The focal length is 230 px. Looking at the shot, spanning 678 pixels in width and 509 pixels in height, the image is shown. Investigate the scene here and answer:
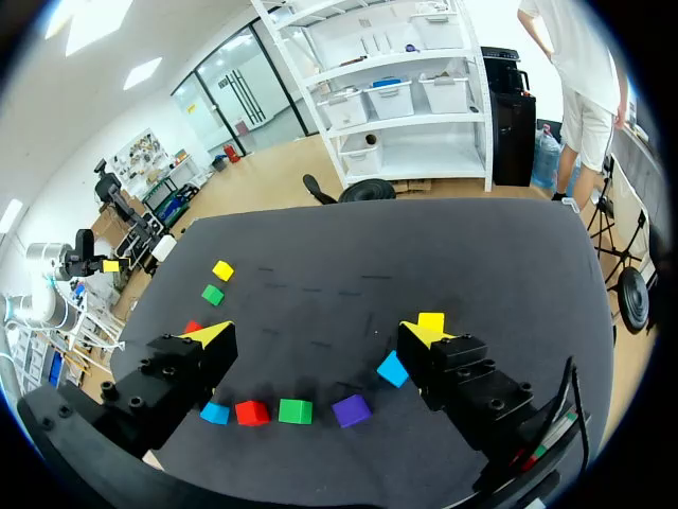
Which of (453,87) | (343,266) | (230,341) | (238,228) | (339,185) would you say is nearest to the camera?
(230,341)

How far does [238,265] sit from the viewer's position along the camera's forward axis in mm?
474

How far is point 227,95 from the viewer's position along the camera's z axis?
3.133 meters

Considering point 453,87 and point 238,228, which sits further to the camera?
point 453,87

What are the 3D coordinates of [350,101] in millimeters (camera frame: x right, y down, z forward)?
(159, -888, 1156)

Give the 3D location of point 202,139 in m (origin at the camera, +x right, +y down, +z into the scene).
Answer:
(-2.758, -2.437, 4.138)

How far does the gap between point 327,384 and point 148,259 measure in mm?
3453

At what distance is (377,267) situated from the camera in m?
0.336

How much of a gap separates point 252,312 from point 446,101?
1401 mm

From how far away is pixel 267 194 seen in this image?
8.102 ft

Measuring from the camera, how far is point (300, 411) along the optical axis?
0.654 ft

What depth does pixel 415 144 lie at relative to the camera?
1682mm

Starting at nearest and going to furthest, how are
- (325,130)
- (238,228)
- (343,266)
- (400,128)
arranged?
1. (343,266)
2. (238,228)
3. (325,130)
4. (400,128)

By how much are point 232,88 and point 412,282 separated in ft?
14.085

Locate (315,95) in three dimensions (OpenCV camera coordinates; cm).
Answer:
(-6.2, -103.6, 129.1)

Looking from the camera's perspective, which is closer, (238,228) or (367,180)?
(238,228)

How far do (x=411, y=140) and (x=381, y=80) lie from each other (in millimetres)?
634

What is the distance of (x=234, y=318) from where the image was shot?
37.3cm

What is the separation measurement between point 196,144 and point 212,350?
218.34 inches

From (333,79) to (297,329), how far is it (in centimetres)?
185.1

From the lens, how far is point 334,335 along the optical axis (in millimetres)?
287

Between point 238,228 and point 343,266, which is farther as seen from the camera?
point 238,228

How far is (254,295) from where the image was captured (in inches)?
15.55
